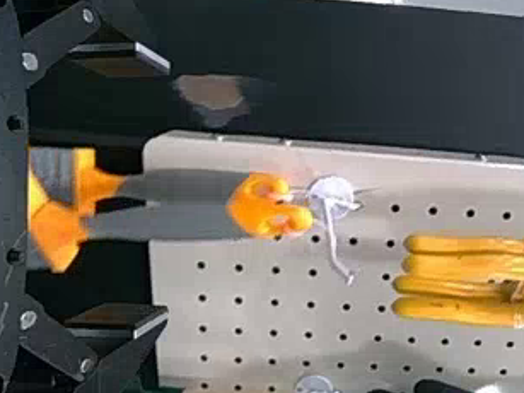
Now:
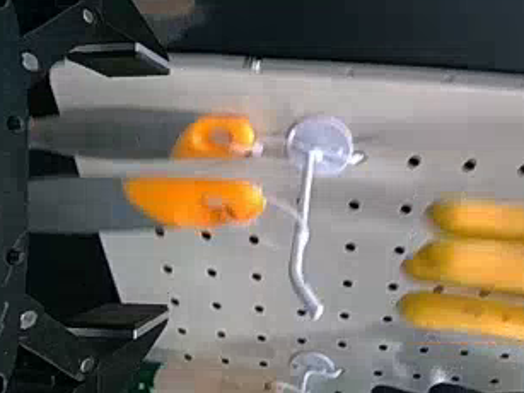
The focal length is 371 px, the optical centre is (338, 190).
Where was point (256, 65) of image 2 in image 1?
[287, 142]
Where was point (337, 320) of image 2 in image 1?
[337, 341]
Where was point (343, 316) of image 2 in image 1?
[342, 338]
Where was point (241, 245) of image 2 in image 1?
[265, 275]
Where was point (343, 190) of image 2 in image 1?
[346, 230]
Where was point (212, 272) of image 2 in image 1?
[239, 300]
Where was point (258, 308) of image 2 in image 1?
[273, 332]
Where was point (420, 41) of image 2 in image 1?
[396, 130]
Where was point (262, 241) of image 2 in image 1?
[282, 271]
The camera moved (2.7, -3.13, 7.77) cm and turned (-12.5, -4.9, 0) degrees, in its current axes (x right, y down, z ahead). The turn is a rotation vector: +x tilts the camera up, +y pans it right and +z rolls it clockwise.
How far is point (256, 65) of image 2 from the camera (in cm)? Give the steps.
Match in image 1: (287, 142)
Lens distortion: small
Without the rotation = (287, 142) rotated by (12.5, 4.9, 0) degrees = (317, 57)
Shift in x = 317 − 256 = 61 px
Pixels from centre = 317 − 338 = -21 px
Depth = (focal length × move right − pixels from centre × move ahead) / shift = (371 × 2.7 − (-21) × 7.77) / 61 = (1001.7 − (-163.17)) / 61 = 1164.87 / 61 = 19.1 cm
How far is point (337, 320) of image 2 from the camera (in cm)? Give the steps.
Match in image 1: (337, 341)
Lens distortion: small
Without the rotation = (337, 341) rotated by (12.5, 4.9, 0) degrees = (368, 253)
Shift in y = 253 − 320 = -67 px
Pixels from centre = 253 − 190 = 63 px
Depth = (focal length × move down − pixels from centre × move ahead) / shift = (371 × (-3.13) − 63 × 7.77) / (-67) = (-1161.23 − 489.51) / (-67) = -1650.74 / (-67) = 24.6 cm
